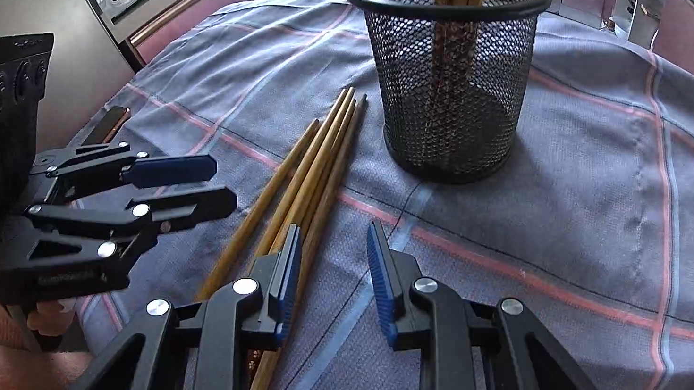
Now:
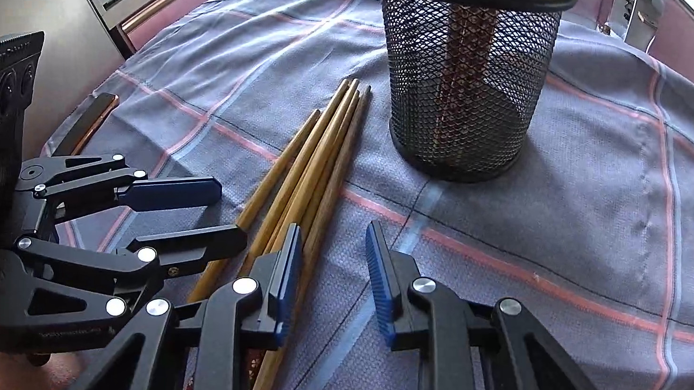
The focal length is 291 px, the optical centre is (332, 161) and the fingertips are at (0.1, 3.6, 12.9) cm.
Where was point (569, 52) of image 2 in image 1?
[561, 51]
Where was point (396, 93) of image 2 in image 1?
[386, 102]
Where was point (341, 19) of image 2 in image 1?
[339, 29]
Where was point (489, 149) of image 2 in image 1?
[476, 151]
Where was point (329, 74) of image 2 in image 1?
[328, 84]
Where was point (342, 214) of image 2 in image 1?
[338, 216]
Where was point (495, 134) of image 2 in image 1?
[482, 137]
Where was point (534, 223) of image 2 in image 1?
[522, 222]
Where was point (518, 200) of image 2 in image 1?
[506, 200]
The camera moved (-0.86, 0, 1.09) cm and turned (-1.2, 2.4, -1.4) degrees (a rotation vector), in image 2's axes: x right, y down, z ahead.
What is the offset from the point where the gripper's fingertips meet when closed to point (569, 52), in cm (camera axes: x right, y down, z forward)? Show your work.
Same point in image 1: (561, 51)
Lens distortion: too large to triangulate
Depth ≈ 16.0 cm
Right of the camera ≈ 18.8 cm
Down from the camera ≈ -8.7 cm
Offset = (right, down, depth) - fingertips = (18.8, -8.7, 16.0) - (0.1, 3.6, 12.9) = (18.7, -12.3, 3.1) cm
Would the fingertips close on that exact spot? no
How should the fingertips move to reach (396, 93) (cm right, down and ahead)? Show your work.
Same point in image 1: (386, 102)
Lens distortion: small
With the camera's turn undone = (386, 102) rotated by (1.2, -2.4, 1.4) degrees = (375, 97)
Disparity in x = 375 - 396 = -21 px
Pixels from centre = 375 - 332 = 43 px
Depth = (focal length · move right - pixels from centre · move ahead) / disparity = (291 · (-0.86) - 43 · 1.09) / (-21) = (-250.26 - 46.87) / (-21) = -297.13 / (-21) = 14.1 cm
Right of the camera ≈ 3.2 cm
Down from the camera ≈ -3.5 cm
Offset = (right, down, depth) - fingertips = (3.2, -3.5, 14.1) - (0.1, 3.6, 12.9) = (3.1, -7.1, 1.2) cm
Would the fingertips close on that exact spot? no
